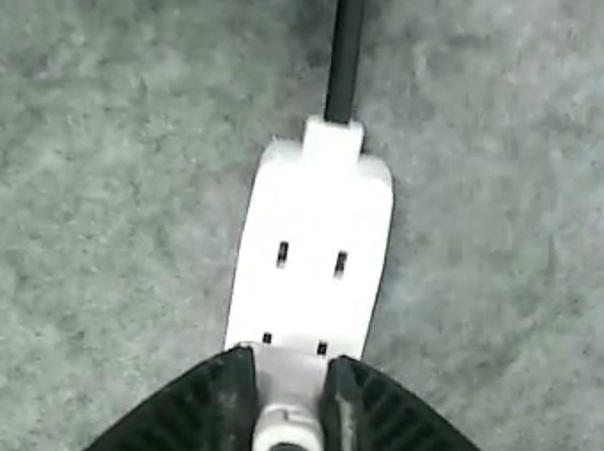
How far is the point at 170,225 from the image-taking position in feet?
0.583

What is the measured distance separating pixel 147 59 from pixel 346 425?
8.6 cm

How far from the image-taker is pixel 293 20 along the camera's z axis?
6.31 inches

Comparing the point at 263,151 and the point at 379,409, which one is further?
the point at 263,151

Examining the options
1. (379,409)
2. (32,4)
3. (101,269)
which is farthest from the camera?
(101,269)

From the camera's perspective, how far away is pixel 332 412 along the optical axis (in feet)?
0.392

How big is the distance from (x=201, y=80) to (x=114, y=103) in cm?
1.8

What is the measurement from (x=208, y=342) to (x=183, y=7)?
3.03 inches

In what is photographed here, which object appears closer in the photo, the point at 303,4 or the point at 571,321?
the point at 303,4

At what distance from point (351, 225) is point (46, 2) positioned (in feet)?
0.237

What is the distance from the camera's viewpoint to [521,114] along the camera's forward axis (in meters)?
0.168

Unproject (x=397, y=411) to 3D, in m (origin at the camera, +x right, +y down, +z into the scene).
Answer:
(0.014, 0.027, 0.113)

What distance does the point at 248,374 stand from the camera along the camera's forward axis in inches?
4.87

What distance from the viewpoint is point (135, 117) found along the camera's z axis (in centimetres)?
16.7

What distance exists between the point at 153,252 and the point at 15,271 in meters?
0.030

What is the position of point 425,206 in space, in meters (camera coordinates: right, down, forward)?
(0.028, -0.004, 0.177)

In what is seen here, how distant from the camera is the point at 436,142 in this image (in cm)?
17.1

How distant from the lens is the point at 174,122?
168mm

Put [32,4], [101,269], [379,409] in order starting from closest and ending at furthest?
[379,409], [32,4], [101,269]

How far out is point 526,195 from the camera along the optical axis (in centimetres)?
17.6

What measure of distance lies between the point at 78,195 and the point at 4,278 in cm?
2.7

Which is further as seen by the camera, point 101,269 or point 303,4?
point 101,269

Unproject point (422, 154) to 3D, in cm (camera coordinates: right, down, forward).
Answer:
(2.6, -1.5, 17.2)
